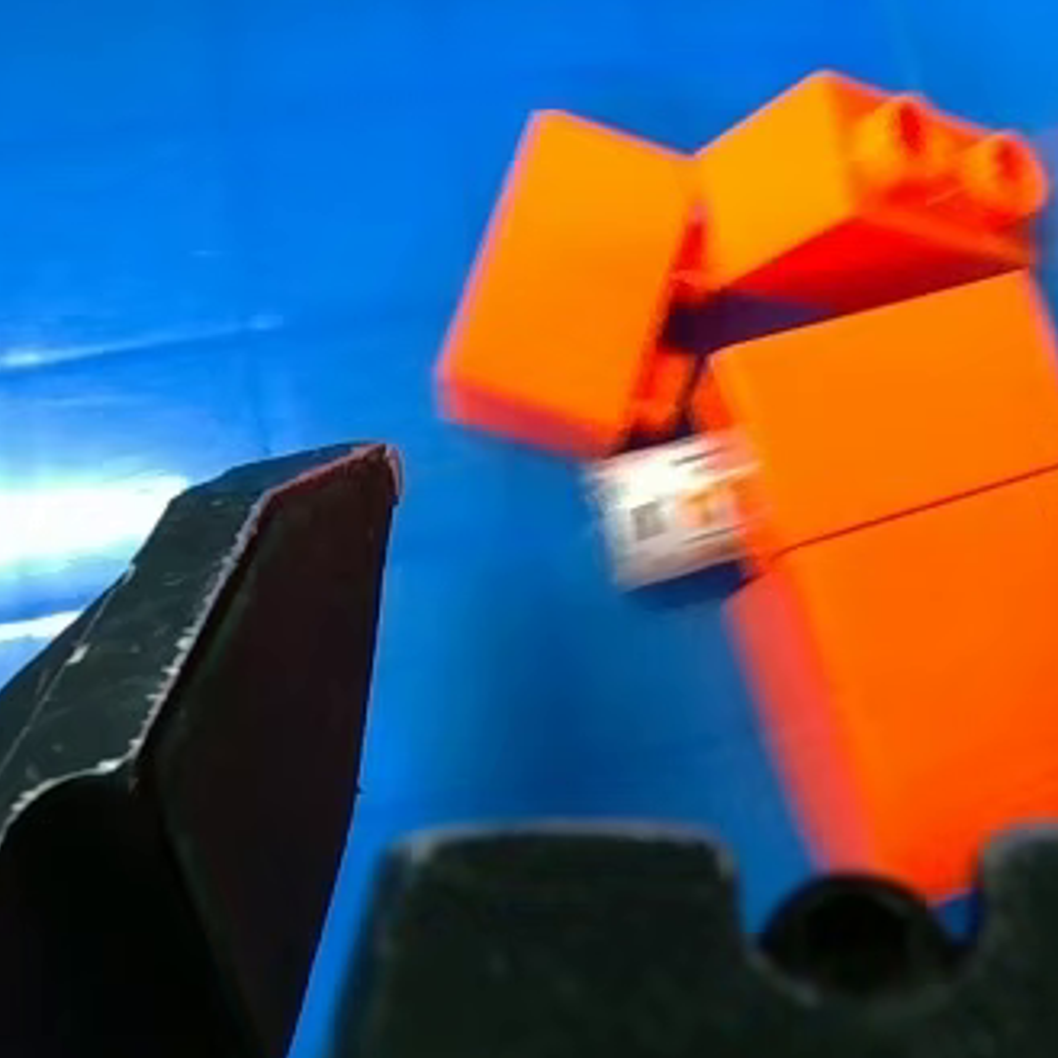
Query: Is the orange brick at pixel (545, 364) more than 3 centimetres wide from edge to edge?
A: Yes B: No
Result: B
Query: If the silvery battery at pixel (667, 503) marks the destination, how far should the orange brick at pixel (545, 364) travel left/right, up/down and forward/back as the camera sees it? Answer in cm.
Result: 1.2 centimetres right / 1.4 centimetres down / 0.2 centimetres back
